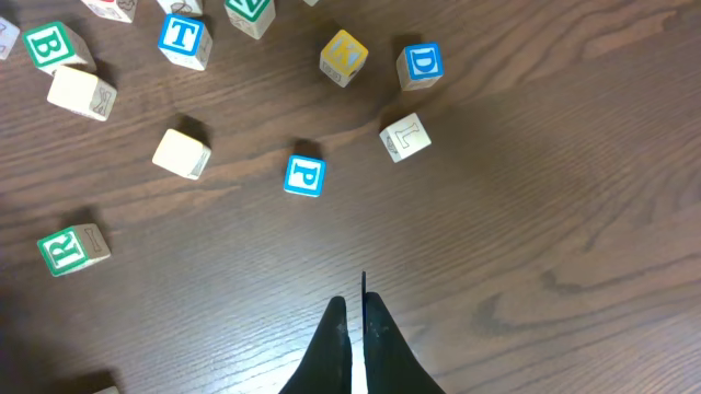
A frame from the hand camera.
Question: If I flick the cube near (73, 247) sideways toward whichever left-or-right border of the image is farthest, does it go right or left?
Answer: right

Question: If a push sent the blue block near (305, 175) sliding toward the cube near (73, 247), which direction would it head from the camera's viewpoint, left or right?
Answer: left

